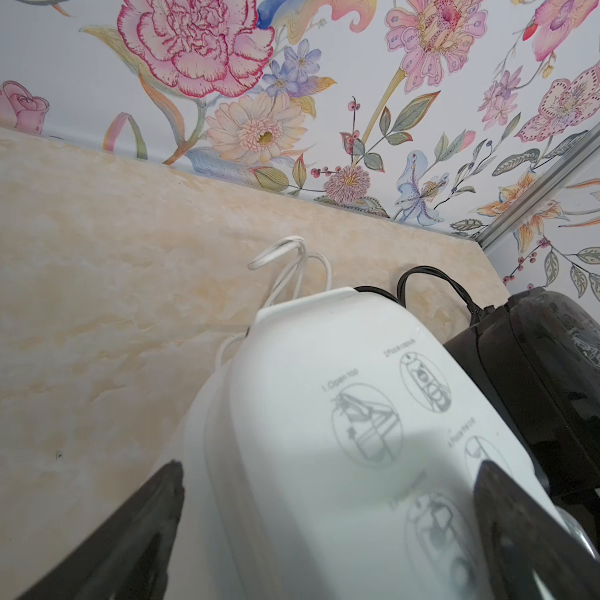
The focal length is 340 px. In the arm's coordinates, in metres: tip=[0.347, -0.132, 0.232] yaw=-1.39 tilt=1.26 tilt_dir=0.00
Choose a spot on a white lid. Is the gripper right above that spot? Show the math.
White lid: at (338, 395)
Where the gripper would land: (331, 483)
Offset right in the image ≈ -0.006 m, after correcting for the viewing angle (in raw pixels, the point is right of the landing spot)
Offset up in the image ≈ 0.016 m
Image right, in the arm's axes = (cos(yaw), sin(yaw)) = (cos(-1.39), sin(-1.39)) = (0.180, -0.984)
Image up, in the arm's axes = (-sin(yaw), cos(yaw)) = (0.984, 0.180)
Move = offset right × image right + offset up × image up = -0.006 × (0.180, -0.984) + 0.016 × (0.984, 0.180) = (0.015, 0.009) m
Target = tip + move = (0.347, -0.132) + (0.015, 0.009) = (0.362, -0.123) m
Length of the move = √(0.015² + 0.009²) = 0.017 m
Lined up (within 0.02 m)? 0.017 < 0.02, so yes
